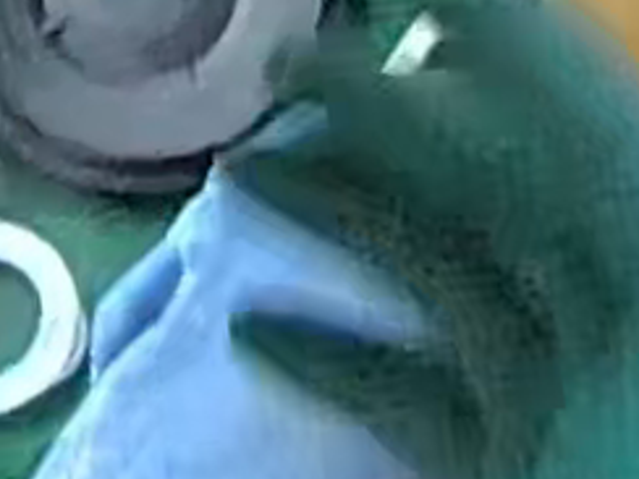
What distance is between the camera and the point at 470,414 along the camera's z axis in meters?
0.368

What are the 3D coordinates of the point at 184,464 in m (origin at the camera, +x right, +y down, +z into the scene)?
(-0.034, 0.057, 0.482)

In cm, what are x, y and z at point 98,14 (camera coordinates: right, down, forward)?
(-6.7, -6.9, 57.5)

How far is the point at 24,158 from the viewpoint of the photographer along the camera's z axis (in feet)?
1.875

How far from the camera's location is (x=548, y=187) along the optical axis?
336 millimetres

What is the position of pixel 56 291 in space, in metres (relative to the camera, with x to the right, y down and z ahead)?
(-0.080, 0.016, 0.572)

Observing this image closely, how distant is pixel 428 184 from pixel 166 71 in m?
0.236

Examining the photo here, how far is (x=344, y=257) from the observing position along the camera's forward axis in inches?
14.90

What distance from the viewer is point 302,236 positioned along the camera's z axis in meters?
0.383

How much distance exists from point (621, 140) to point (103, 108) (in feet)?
0.913

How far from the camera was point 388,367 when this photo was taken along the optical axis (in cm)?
38.0

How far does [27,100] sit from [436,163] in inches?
9.75

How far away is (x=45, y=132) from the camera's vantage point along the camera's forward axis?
0.571 metres

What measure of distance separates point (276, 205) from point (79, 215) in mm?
199

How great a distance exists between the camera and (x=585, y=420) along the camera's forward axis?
34.1 cm

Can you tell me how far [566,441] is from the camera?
13.67 inches
